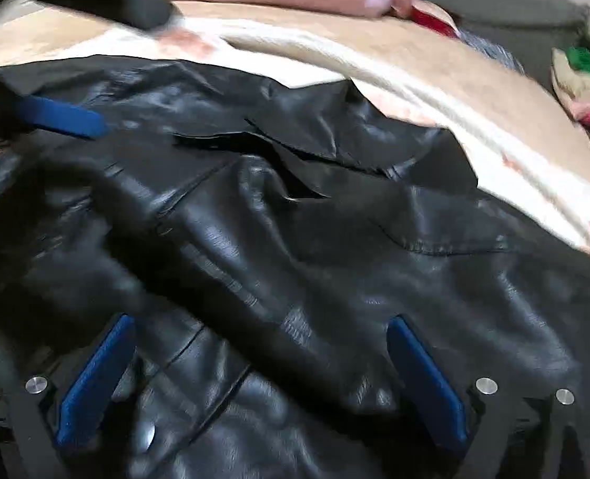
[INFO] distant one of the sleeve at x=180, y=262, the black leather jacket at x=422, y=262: the black leather jacket
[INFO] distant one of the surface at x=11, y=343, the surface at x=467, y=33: the surface at x=467, y=33
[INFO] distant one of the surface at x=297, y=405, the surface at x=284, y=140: the surface at x=284, y=140
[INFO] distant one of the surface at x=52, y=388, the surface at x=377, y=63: the surface at x=377, y=63
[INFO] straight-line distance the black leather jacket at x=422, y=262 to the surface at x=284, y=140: 5.2 inches
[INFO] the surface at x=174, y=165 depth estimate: 6.4 inches
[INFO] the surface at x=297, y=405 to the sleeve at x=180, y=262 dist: 3.1 inches
